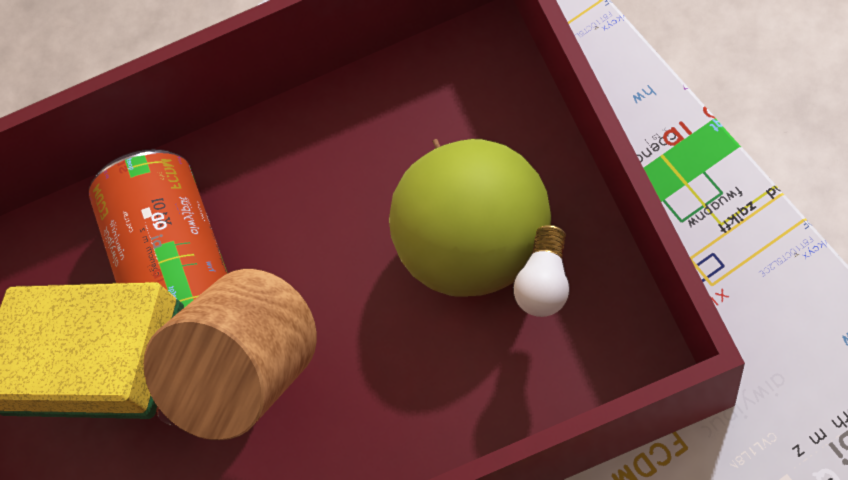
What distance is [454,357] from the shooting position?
2.083 feet

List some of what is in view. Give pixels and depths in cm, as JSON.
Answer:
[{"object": "cylinder", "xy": [230, 354], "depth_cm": 53.1}]

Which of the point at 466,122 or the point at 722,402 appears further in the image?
the point at 466,122

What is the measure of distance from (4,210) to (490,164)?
28.3 cm

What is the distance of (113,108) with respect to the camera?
658mm

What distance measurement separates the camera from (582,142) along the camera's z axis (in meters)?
0.664

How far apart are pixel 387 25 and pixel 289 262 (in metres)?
0.136

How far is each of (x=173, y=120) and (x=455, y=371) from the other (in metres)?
0.204

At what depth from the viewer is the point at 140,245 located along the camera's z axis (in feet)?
2.053

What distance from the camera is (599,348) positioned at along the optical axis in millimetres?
624

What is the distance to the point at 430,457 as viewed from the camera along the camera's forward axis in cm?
61.9

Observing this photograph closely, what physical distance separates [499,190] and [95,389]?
0.201 metres

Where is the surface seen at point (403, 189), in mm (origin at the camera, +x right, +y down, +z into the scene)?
(-10, -23, 601)

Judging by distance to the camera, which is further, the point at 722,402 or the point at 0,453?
the point at 0,453

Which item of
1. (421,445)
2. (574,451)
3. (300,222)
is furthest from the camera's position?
(300,222)

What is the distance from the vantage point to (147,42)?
5.944 ft

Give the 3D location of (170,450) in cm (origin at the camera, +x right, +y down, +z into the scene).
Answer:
(-12.6, 10.4, 64.2)

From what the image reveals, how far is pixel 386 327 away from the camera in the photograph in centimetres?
64.6
